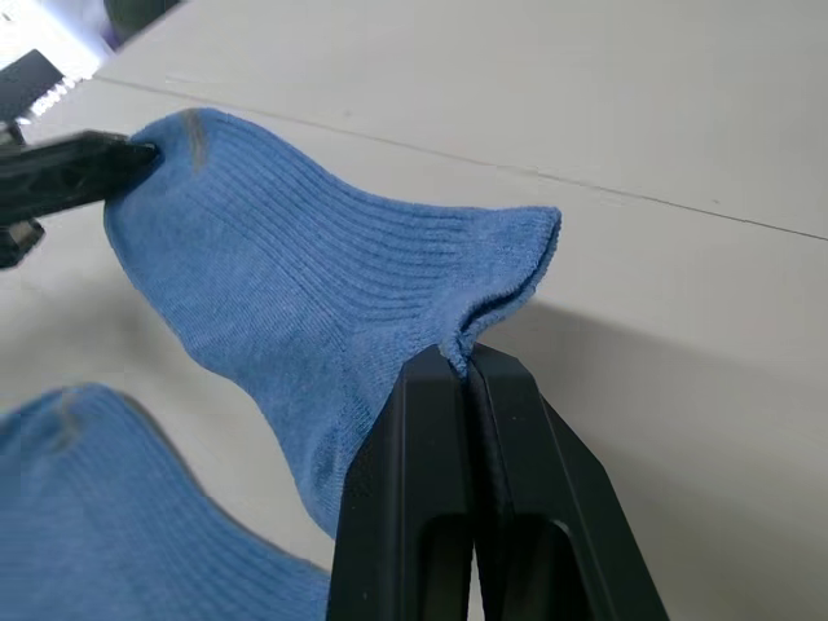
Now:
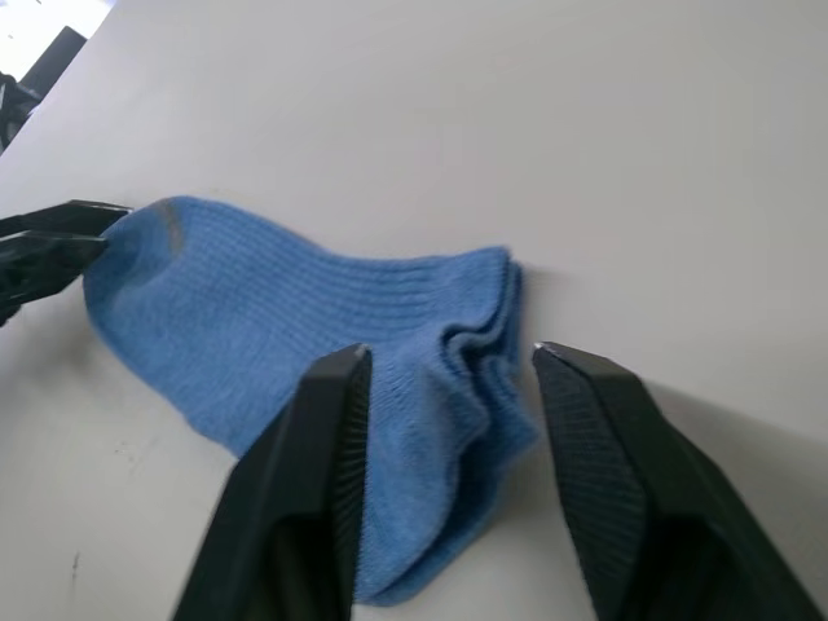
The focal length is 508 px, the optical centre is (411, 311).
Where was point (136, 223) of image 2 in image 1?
moved
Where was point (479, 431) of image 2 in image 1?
moved
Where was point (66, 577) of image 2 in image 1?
out of view
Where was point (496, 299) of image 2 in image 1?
moved
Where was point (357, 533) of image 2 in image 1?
on the gripper
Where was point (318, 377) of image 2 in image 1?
on the gripper
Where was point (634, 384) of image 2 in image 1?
on the gripper
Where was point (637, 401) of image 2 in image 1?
on the gripper
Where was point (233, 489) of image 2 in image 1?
on the gripper
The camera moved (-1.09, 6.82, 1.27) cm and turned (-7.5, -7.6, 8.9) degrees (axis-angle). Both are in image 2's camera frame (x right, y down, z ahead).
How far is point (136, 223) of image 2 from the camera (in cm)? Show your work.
Same point in image 1: it moved, so can't triangulate
Depth ≈ 25.1 cm
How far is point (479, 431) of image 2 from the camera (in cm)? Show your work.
Same point in image 1: it moved, so can't triangulate
Depth ≈ 10.6 cm
